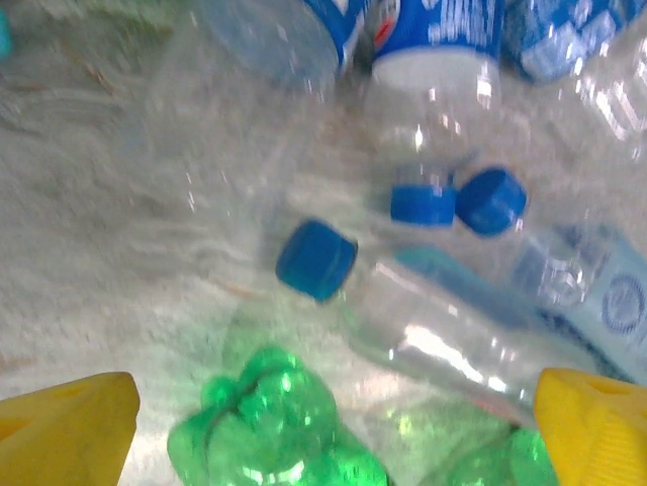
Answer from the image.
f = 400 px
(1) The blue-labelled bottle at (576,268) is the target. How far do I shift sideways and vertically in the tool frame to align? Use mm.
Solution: Right: 121 mm, then down: 24 mm.
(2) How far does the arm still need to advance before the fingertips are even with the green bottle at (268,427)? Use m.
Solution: 0.026 m.
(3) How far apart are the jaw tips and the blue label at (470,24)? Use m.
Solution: 0.149 m.
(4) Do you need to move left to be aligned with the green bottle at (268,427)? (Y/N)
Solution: Y.
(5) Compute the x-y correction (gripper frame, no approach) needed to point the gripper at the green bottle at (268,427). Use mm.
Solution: Left: 22 mm, then down: 44 mm.
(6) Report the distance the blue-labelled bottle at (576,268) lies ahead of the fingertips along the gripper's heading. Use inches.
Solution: 4.1 in.
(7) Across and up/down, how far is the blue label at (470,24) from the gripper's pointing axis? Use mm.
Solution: Right: 54 mm, then up: 83 mm.
